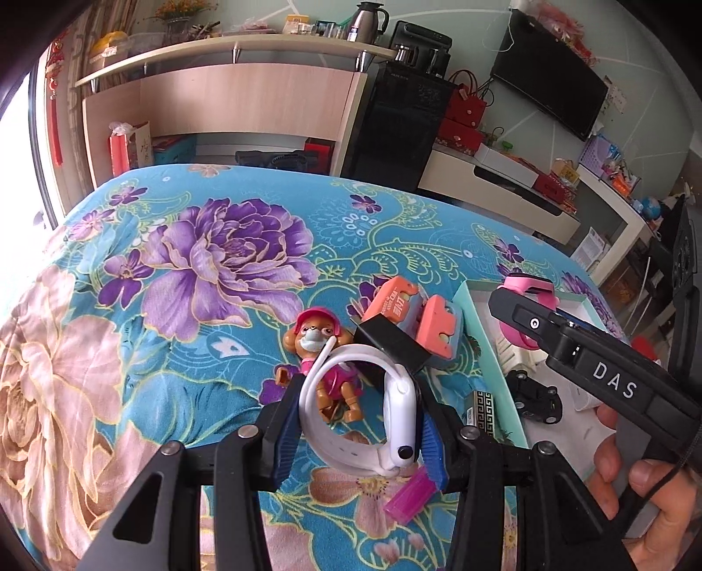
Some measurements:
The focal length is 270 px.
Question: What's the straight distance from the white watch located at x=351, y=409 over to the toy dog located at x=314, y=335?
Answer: 2.1 inches

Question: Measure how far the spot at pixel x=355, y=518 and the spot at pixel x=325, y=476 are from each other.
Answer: 1.3 inches

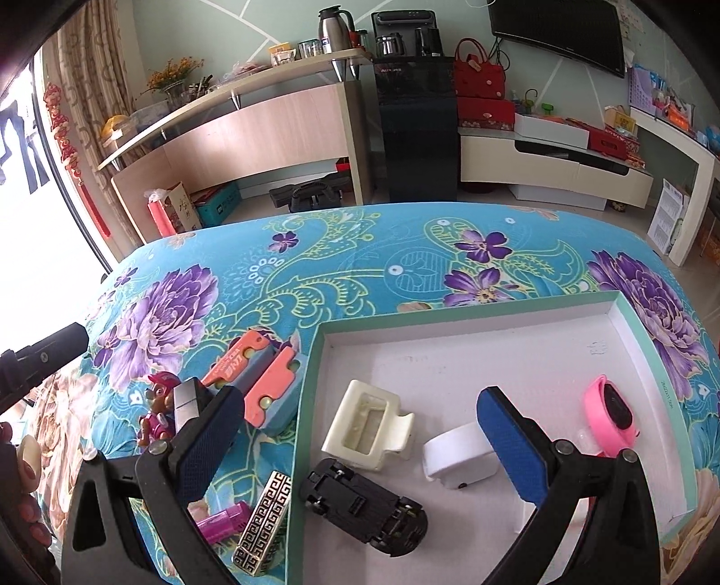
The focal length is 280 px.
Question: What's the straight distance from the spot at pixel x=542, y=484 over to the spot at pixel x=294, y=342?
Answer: 8.8 inches

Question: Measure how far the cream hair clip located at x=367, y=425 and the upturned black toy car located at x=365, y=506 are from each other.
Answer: 2.0 inches

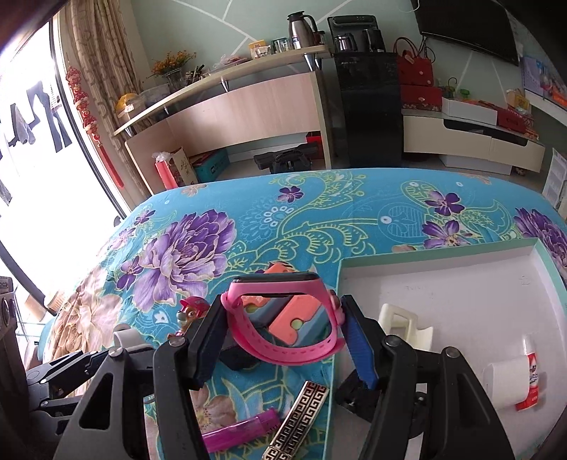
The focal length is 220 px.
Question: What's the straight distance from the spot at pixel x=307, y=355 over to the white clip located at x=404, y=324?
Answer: 3.6 inches

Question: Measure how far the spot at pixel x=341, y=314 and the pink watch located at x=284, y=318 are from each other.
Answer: 3.9 inches

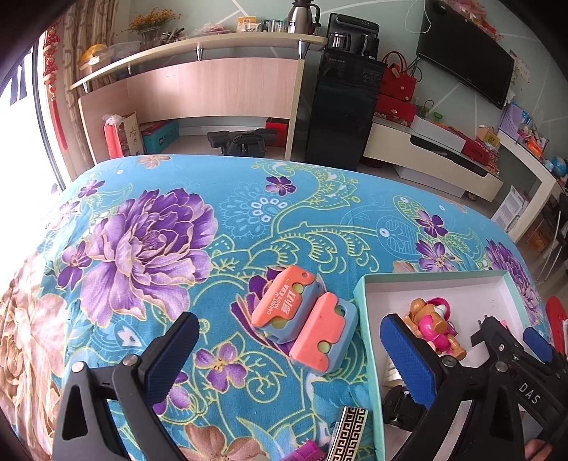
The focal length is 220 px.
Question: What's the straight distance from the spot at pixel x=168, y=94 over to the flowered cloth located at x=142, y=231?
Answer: 54.6 inches

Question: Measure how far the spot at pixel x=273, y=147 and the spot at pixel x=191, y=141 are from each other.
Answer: 24.7 inches

